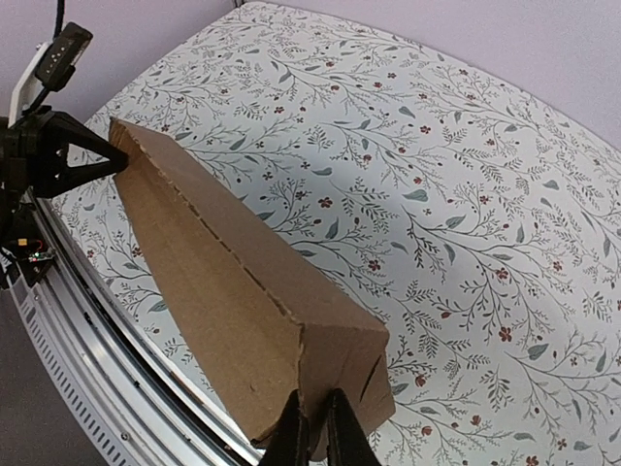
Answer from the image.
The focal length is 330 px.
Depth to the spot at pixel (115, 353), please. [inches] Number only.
14.0
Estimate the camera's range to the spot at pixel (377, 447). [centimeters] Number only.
28.9
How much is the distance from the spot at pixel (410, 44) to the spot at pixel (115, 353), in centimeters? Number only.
74.2
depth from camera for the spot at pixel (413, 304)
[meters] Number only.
0.357
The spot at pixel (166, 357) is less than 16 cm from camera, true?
No
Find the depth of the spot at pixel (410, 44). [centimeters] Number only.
58.3
